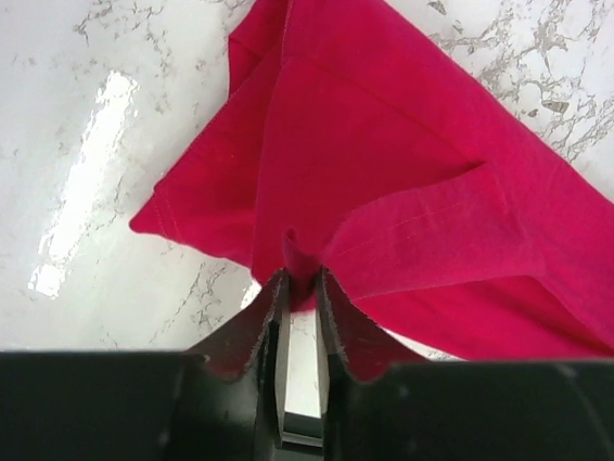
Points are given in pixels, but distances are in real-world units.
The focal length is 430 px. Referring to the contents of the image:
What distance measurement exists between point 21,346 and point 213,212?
0.146 m

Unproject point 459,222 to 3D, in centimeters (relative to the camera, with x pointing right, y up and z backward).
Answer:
(10.7, 0.5, -29.9)

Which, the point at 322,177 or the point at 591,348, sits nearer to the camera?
the point at 322,177

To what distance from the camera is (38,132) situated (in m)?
0.231

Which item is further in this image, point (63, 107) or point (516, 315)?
point (516, 315)

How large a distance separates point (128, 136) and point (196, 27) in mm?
73

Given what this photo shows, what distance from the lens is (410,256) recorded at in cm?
28.4

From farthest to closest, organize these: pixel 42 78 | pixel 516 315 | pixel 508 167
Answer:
pixel 516 315 > pixel 508 167 > pixel 42 78

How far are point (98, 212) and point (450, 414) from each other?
258mm

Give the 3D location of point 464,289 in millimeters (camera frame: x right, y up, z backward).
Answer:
(119, -44, -320)

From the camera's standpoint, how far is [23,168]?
0.765ft

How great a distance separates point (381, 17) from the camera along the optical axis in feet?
0.825

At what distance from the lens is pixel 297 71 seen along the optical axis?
24.8 cm

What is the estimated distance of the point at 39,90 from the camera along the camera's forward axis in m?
0.226

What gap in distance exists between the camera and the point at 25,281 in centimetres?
24.9

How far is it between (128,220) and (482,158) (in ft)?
0.783

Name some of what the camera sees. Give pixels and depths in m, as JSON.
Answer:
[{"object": "cloth", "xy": [386, 170], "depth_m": 0.280}]

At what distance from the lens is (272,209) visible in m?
0.255
